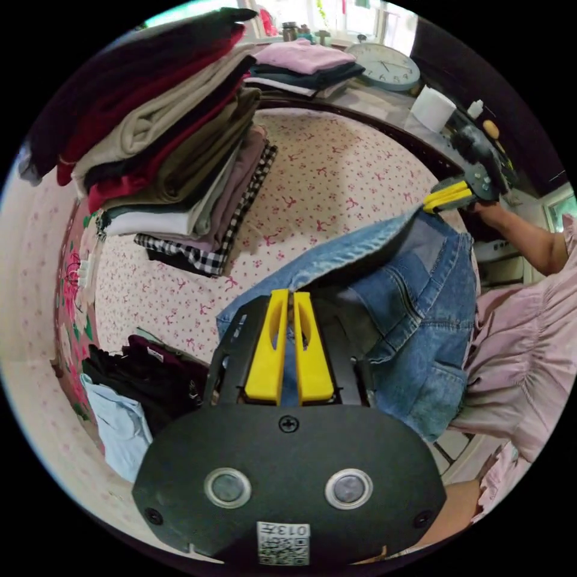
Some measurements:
Prompt: If I'm looking through this camera, how far away is the surface at <305, 422>?
Response: 1.8 inches

Prompt: If I'm looking through this camera, how far away is the surface at <193, 303>?
Response: 13.2 inches

Prompt: If I'm looking through this camera, how far away is the surface at <397, 193>?
Response: 12.5 inches

Prompt: If I'm looking through this camera, how far away is the surface at <232, 279>?
Response: 13.0 inches

Prompt: If I'm looking through this camera, how far away is the surface at <344, 186>?
Response: 12.9 inches

Prompt: If I'm looking through this camera, how far away is the surface at <193, 288>?
Response: 13.2 inches

